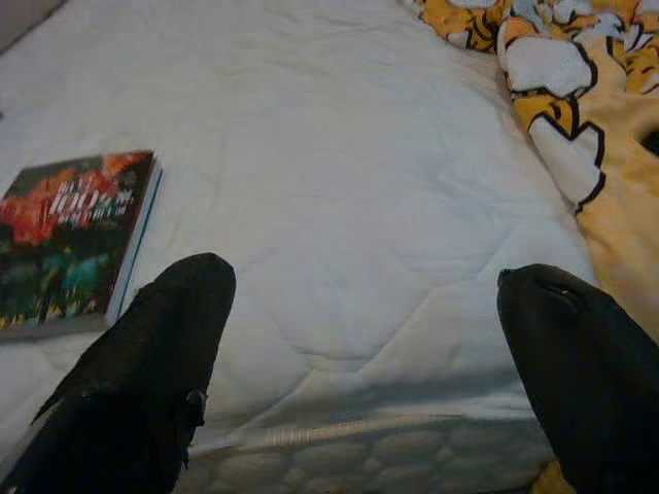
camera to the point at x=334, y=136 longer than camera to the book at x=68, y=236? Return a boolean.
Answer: true
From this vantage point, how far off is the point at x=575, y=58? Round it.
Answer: 43 cm
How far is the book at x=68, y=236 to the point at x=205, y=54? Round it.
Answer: 42 cm
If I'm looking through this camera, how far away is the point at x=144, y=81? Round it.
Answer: 59 cm
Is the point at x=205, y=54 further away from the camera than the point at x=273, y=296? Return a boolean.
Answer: true
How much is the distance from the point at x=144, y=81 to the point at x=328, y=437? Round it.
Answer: 53 cm
